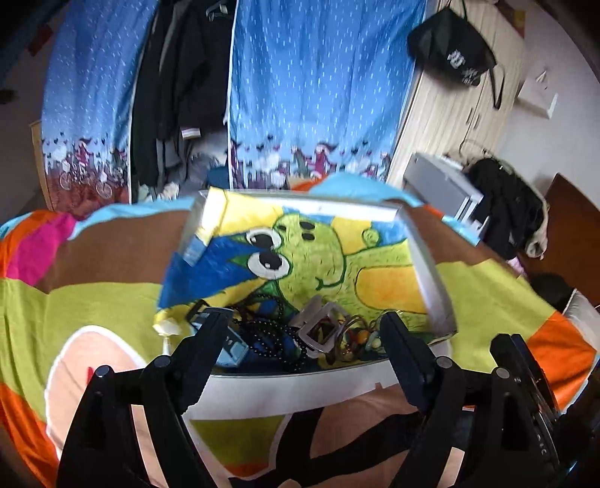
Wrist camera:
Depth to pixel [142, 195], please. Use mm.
approximately 882 mm

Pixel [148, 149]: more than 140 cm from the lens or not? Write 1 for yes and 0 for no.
0

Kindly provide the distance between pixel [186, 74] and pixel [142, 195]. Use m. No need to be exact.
approximately 0.60 m

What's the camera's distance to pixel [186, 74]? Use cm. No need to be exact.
approximately 54 cm

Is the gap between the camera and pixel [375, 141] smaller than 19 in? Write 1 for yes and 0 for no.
0

